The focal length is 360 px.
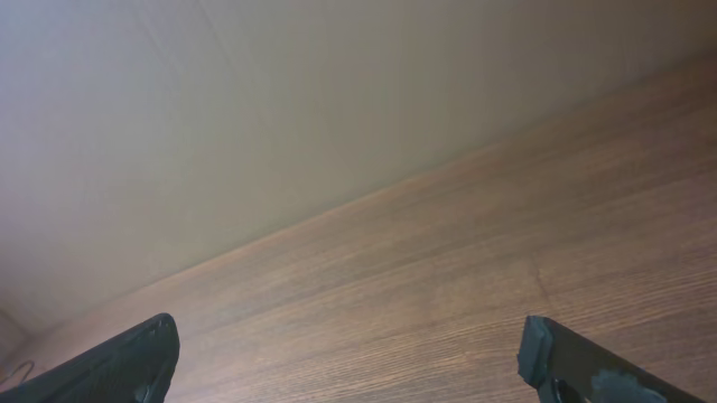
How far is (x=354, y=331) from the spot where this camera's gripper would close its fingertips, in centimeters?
29.0

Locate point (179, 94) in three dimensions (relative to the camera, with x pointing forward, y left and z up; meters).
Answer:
(0.592, 0.287, 0.173)

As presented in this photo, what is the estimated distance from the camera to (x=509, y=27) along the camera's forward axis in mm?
516

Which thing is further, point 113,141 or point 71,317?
point 71,317

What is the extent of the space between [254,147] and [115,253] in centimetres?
40.4

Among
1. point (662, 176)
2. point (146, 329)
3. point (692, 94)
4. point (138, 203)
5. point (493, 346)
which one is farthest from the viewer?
point (138, 203)

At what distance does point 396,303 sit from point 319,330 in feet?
0.295

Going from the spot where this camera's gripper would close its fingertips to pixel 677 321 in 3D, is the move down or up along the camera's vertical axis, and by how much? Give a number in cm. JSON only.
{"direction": "down", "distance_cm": 4.5}

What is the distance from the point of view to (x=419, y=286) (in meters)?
0.379

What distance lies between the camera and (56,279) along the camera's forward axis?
2.602 ft

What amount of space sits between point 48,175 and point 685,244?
36.40 inches

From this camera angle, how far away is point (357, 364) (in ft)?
1.083

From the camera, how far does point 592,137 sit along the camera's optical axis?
46.5 centimetres

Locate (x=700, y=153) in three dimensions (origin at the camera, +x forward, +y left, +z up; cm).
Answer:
(35.1, -33.6, 4.5)

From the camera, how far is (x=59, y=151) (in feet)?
2.140

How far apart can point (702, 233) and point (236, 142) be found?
598 millimetres

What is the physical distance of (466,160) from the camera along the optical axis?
1.881 feet

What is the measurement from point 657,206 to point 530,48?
306 mm

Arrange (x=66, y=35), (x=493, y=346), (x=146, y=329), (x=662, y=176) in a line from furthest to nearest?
(x=66, y=35)
(x=662, y=176)
(x=493, y=346)
(x=146, y=329)

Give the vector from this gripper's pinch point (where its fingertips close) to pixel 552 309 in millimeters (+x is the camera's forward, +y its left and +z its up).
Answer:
(190, -156, -52)

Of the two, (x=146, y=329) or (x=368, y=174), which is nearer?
(x=146, y=329)

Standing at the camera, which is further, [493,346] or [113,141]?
[113,141]

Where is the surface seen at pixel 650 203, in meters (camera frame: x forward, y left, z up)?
(0.328, -0.270, -0.003)

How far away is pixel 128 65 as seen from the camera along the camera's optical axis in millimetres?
576

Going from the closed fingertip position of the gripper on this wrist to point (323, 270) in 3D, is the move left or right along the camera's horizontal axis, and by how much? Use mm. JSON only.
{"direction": "left", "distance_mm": 43}

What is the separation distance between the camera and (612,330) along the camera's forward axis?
0.250 meters

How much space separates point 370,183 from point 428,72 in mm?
206
